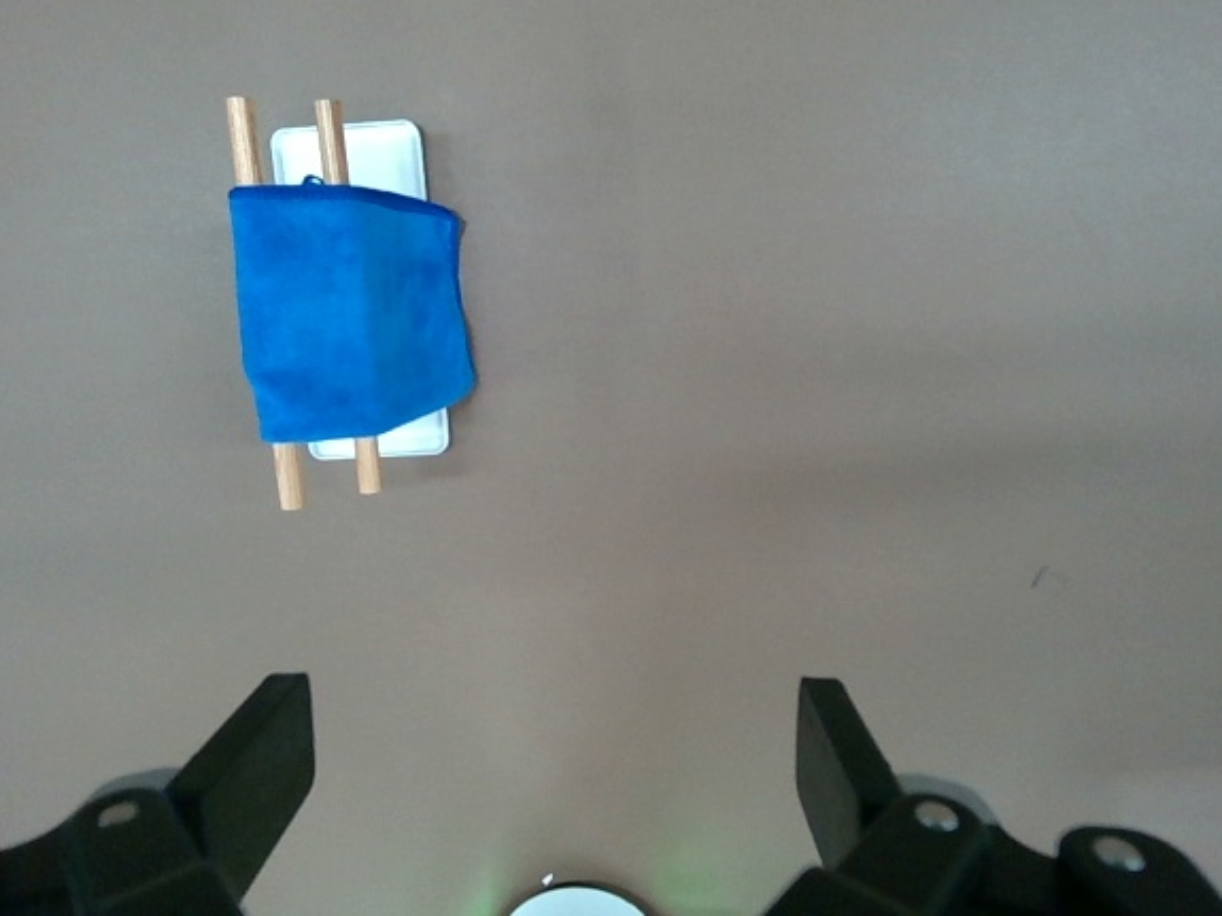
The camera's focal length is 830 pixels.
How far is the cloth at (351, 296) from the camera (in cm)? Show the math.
True span ≈ 14.9 cm
Endpoints: (342, 185), (364, 434)
Apparent span = √((364 - 342)² + (434 - 185)²) = 250 px
Depth = focal length · true span / apparent span = 830 · 14.9 / 250 = 49.5 cm
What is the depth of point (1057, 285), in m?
0.59
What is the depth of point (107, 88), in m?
0.58
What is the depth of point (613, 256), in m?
0.59
